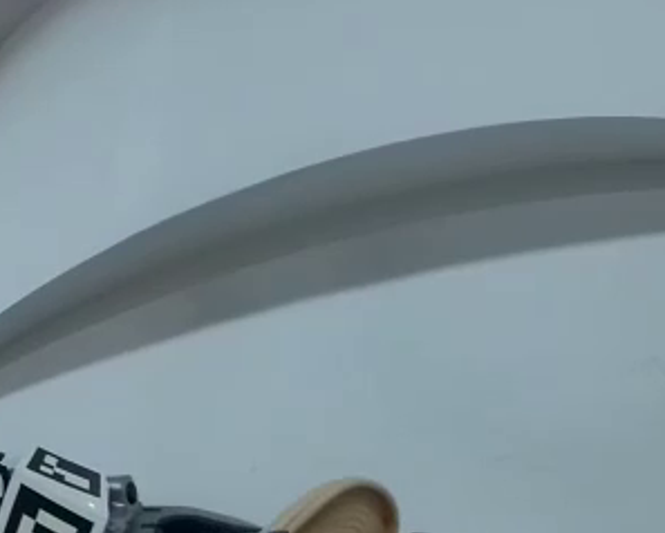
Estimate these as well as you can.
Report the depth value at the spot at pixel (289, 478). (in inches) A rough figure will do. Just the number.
22
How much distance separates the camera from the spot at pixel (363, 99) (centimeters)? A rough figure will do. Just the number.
57
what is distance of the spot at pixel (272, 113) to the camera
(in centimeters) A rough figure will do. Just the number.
60
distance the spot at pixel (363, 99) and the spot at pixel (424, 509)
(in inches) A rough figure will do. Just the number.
28
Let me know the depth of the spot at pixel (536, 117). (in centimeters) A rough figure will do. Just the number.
50
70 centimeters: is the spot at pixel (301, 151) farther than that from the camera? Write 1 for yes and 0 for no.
0
